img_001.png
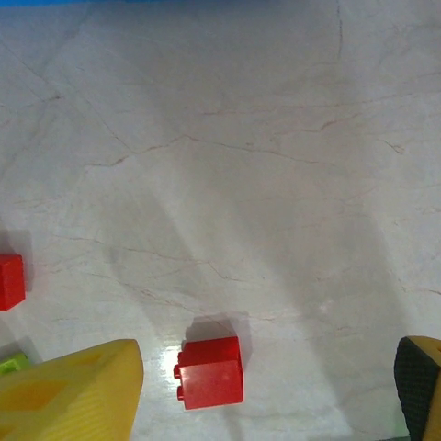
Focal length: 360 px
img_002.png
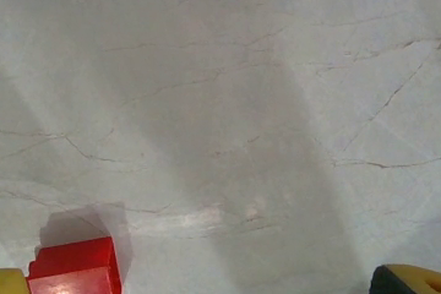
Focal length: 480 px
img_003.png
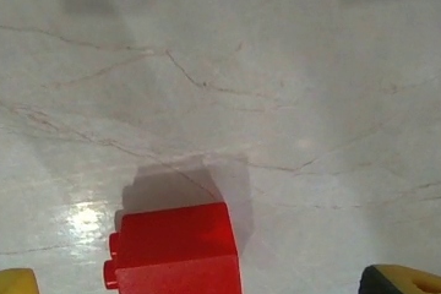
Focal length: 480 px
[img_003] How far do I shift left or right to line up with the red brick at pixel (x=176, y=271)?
0.007 metres left
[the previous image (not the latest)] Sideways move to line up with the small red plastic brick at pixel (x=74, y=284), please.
0.058 metres left
